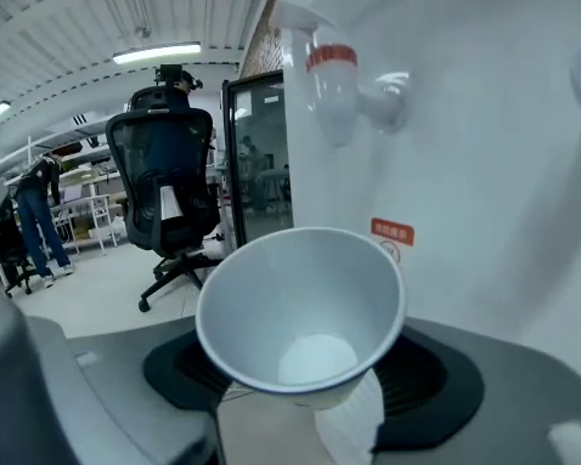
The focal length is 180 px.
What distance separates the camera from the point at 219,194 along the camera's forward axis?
1.264m

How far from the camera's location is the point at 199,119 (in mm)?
787

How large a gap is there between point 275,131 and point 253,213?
0.333 meters

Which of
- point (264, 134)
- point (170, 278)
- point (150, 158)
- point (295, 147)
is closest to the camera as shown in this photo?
point (295, 147)

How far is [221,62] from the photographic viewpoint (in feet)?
7.498

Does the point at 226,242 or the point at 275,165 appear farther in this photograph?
the point at 226,242

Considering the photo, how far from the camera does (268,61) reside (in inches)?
46.60

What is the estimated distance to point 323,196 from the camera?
0.458 feet

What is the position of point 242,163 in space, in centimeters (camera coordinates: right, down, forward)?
(-19.6, -27.6, 70.6)

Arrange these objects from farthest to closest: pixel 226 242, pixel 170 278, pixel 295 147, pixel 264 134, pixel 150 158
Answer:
pixel 226 242
pixel 170 278
pixel 150 158
pixel 264 134
pixel 295 147

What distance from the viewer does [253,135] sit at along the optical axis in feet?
2.172

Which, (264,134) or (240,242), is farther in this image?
(240,242)

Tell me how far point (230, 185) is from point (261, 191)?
14.1cm

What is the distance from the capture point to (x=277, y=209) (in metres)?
0.719

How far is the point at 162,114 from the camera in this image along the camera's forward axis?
64.5 centimetres

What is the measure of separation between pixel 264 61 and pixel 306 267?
1.930m

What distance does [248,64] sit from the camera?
1.746 metres

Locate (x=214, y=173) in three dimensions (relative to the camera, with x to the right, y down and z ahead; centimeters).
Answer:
(-51.2, -39.3, 116.3)

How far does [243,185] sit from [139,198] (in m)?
0.545

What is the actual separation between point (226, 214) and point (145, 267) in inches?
31.61

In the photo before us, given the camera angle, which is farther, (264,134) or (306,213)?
(264,134)

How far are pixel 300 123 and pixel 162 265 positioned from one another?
132.5cm

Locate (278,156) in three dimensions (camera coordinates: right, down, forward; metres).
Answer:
(-0.046, -0.285, 0.655)
